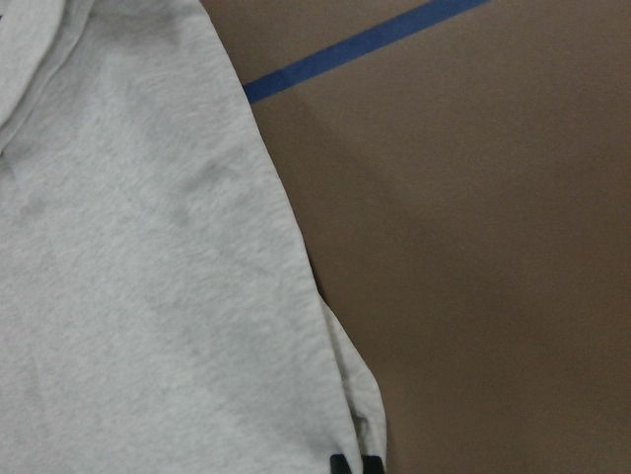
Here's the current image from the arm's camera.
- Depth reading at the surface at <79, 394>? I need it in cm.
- Depth: 24.7 cm.
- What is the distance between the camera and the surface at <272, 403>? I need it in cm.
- About 20.3 cm.
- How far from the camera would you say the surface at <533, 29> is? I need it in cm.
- It's about 19.0 cm away.
